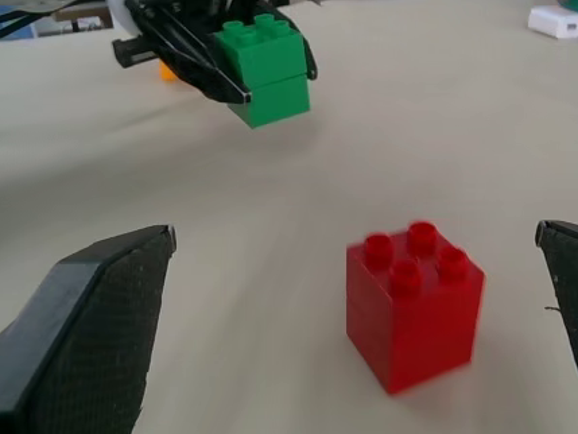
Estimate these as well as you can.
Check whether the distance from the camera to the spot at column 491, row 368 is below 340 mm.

Yes

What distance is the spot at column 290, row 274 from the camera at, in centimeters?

Approx. 21.8 cm

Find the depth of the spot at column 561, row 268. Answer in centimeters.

Approx. 9.2 cm

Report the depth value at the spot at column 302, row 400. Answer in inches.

Approx. 6.5 in

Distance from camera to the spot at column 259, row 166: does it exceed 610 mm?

No

